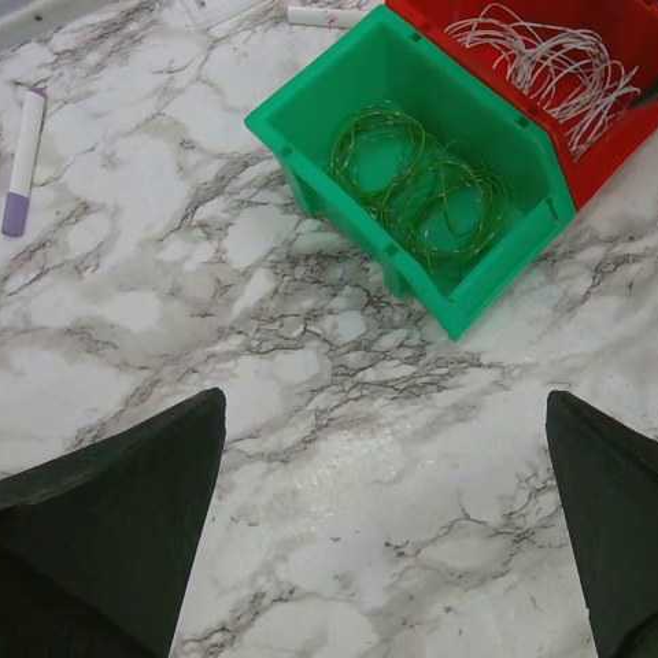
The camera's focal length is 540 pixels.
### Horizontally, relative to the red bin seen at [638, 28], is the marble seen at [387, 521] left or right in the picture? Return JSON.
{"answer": "left"}

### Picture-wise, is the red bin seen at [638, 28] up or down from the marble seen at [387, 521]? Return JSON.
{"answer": "up"}

